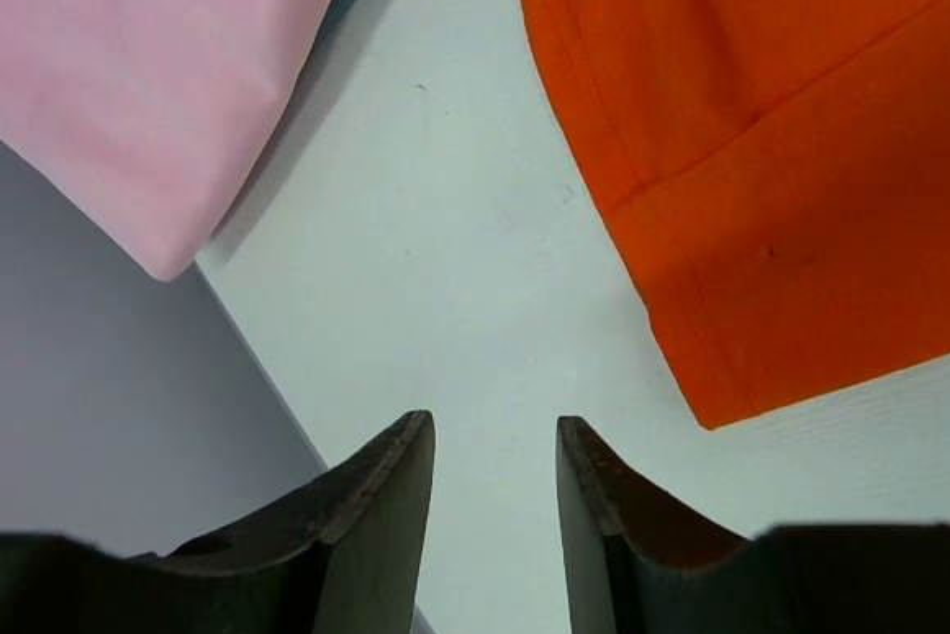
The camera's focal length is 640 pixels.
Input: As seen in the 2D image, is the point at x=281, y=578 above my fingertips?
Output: No.
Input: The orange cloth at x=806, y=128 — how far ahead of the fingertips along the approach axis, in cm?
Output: Estimated 9.8 centimetres.
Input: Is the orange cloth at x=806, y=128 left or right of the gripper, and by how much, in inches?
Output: 3.7 inches right, roughly.
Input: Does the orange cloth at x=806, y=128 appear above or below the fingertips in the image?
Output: In the image, the orange cloth at x=806, y=128 is above the fingertips.
